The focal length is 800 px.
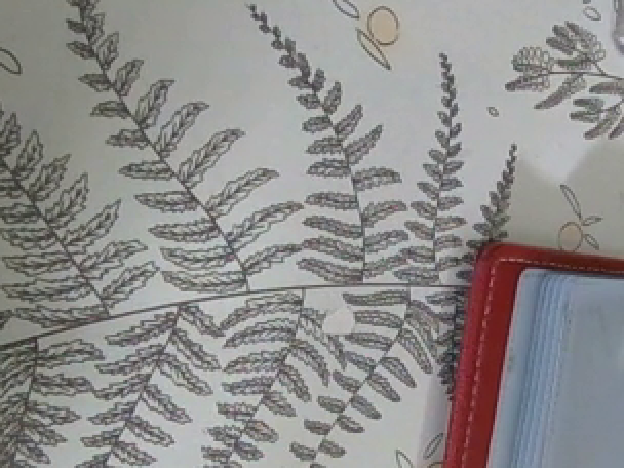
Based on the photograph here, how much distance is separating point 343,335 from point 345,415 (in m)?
0.017

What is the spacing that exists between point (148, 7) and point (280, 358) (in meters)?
0.066

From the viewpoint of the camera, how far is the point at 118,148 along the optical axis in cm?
13.3

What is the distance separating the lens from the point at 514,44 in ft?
0.568

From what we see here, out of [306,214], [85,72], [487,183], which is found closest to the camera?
[85,72]

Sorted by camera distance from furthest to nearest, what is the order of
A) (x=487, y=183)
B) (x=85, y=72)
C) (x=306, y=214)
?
(x=487, y=183)
(x=306, y=214)
(x=85, y=72)

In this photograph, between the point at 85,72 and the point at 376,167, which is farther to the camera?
the point at 376,167

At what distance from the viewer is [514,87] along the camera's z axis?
17.5cm

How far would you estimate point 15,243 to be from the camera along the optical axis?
0.416 feet

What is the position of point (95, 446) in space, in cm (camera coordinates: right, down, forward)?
(-3.5, 3.5, 13.7)

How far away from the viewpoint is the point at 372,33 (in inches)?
6.07

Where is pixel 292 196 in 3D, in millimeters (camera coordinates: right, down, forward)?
(-3, -7, 150)

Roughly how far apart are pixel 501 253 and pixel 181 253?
69 millimetres

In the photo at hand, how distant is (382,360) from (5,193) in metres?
0.079

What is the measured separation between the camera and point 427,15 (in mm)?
160

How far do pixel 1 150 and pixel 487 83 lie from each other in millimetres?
98

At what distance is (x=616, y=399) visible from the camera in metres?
0.188

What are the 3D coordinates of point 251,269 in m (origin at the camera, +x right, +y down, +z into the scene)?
(-0.010, 0.007, 0.147)

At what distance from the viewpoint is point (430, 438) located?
175 mm

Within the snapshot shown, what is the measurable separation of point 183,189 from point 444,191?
58mm

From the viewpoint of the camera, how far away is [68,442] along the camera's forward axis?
0.135 metres

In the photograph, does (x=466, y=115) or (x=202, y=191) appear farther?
(x=466, y=115)

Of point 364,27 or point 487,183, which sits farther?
point 487,183
